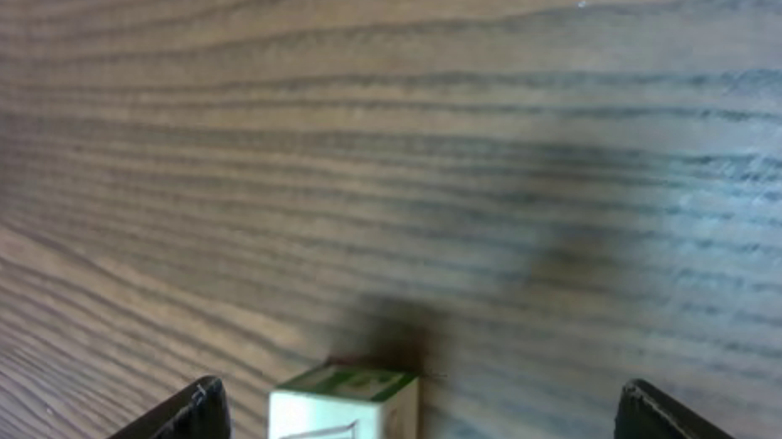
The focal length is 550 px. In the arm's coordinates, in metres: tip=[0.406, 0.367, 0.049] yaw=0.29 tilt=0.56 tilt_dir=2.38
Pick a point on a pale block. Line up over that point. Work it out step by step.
Pale block: pixel (343, 409)
Spot straight below the gripper: (478, 348)
Gap right in the image: about -0.026 m
Gap up in the image: about -0.009 m
Image right, in the arm's axes = (cos(yaw), sin(yaw)) = (cos(0.29), sin(0.29)) = (0.958, 0.286)
Image up, in the arm's axes = (-sin(yaw), cos(yaw)) = (-0.286, 0.958)
Move = gap right * image right + gap up * image up = -0.026 * (0.958, 0.286) + (-0.009) * (-0.286, 0.958) = (-0.022, -0.016) m
Target = tip + move = (0.406, 0.367) + (-0.022, -0.016) = (0.384, 0.351) m
Distance to move = sqrt((-0.022)^2 + (-0.016)^2) = 0.027 m
Lined up already (within 0.02 m)? 0.027 >= 0.02, so no
